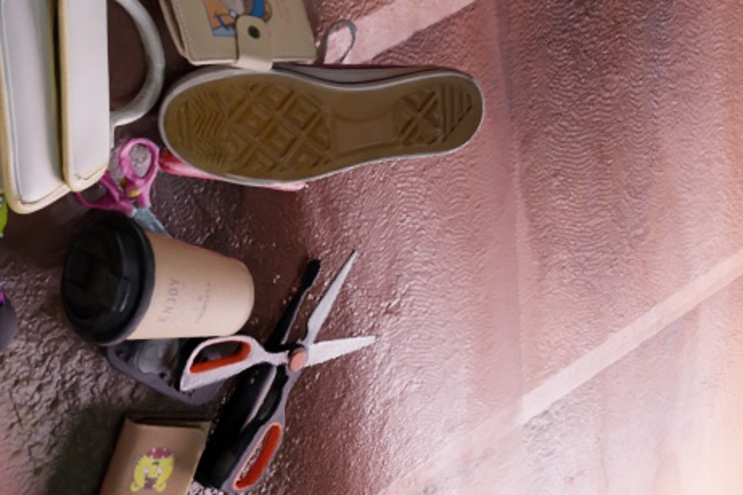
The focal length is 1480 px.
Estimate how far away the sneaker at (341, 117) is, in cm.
108.1
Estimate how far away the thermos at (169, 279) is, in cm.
106.7
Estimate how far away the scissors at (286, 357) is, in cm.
119.7
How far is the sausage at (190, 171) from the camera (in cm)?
110.7
